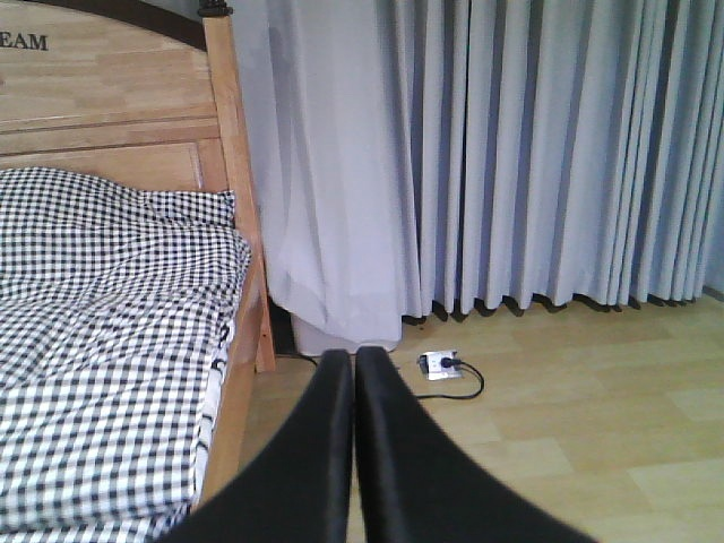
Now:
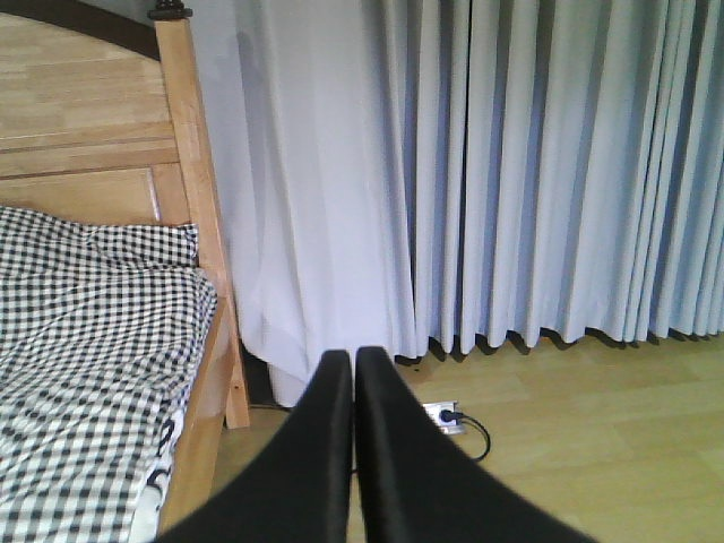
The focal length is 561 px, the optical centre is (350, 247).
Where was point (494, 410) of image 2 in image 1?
[489, 359]
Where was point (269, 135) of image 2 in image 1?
[295, 115]
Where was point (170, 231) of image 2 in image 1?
[211, 196]
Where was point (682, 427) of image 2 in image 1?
[654, 373]
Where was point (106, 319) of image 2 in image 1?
[165, 262]
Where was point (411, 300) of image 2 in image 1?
[417, 265]
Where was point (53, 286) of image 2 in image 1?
[120, 236]
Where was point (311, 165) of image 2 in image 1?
[331, 142]
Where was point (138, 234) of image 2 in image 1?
[185, 198]
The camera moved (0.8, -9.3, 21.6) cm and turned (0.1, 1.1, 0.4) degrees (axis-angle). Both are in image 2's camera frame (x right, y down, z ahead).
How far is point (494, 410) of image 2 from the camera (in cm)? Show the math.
In image 1: (489, 359)
Lens distortion: small
Corrected for the turn = (489, 359) rotated by (-0.1, -1.1, -0.4) degrees = (478, 359)
Disparity in y = 359 − 410 = -51 px
Pixels from centre = 359 − 247 = 112 px
Depth = (focal length × move down − pixels from centre × move ahead) / disparity = (561 × (-9.3) − 112 × 21.6) / (-51) = (-5217.3 − 2419.2) / (-51) = -7636.5 / (-51) = 149.7 cm
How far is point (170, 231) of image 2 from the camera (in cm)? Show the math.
In image 1: (211, 196)
Lens distortion: small
Corrected for the turn = (211, 196) rotated by (-0.1, -1.1, -0.4) degrees = (199, 198)
Disparity in y = 198 − 231 = -33 px
Pixels from centre = 198 − 247 = -49 px
Depth = (focal length × move down − pixels from centre × move ahead) / disparity = (561 × (-9.3) − (-49) × 21.6) / (-33) = (-5217.3 − (-1058.4)) / (-33) = -4158.9 / (-33) = 126.0 cm
